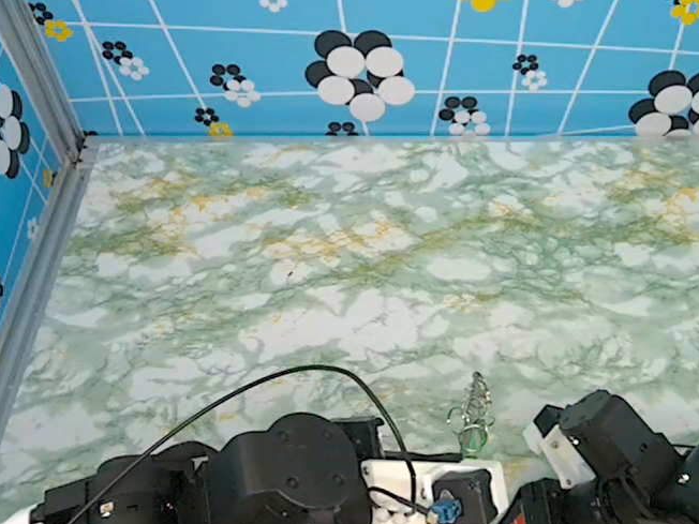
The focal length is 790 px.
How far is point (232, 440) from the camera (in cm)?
42.4
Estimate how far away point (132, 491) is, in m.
0.447
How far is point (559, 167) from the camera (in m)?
1.192
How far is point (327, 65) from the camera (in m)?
1.165
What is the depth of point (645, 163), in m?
1.199
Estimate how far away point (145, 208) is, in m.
1.144
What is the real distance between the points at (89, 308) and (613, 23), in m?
0.810
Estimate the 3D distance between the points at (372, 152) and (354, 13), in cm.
21.8
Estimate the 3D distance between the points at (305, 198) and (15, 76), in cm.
43.9
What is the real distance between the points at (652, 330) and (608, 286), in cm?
8.2
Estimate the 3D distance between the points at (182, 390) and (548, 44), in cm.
68.2
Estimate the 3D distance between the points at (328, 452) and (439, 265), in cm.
65.3
